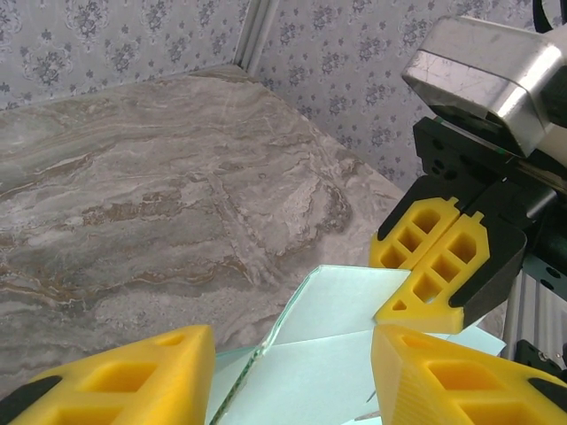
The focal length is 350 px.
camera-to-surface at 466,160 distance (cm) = 15.8
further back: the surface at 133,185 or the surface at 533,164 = surface at 133,185
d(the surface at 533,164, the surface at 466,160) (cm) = 2.6
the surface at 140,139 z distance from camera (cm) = 50.1
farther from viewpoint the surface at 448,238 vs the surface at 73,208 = surface at 73,208
